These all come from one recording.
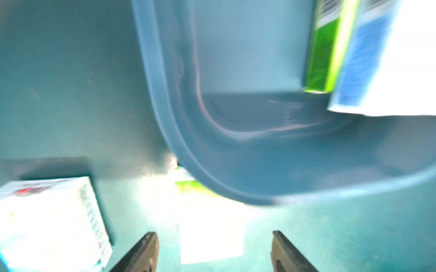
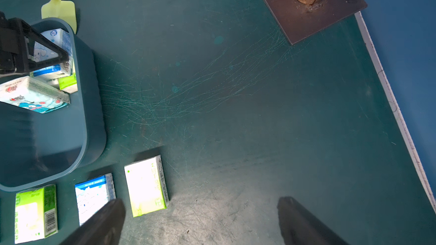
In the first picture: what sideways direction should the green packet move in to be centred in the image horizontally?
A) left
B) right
A
